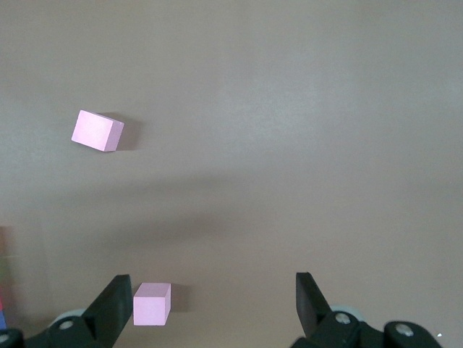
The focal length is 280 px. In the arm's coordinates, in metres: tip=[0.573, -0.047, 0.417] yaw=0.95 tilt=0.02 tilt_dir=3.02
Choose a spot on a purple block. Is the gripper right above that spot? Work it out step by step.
Purple block: pixel (98, 132)
Spot straight below the gripper: (227, 183)
Gap right in the image ~ -0.233 m
Gap up in the image ~ 0.105 m
Image right, in the arm's axes = (cos(yaw), sin(yaw)) = (cos(0.95), sin(0.95)) = (0.582, 0.813)
Image up, in the arm's axes = (-sin(yaw), cos(yaw)) = (-0.813, 0.582)
Move = gap right * image right + gap up * image up = -0.233 * (0.582, 0.813) + 0.105 * (-0.813, 0.582) = (-0.221, -0.128) m
Target = tip + move = (0.573, -0.047) + (-0.221, -0.128) = (0.352, -0.175) m
Length of the move = sqrt((-0.221)**2 + (-0.128)**2) = 0.255 m
Lined up (within 0.02 m)? 0.255 >= 0.02, so no
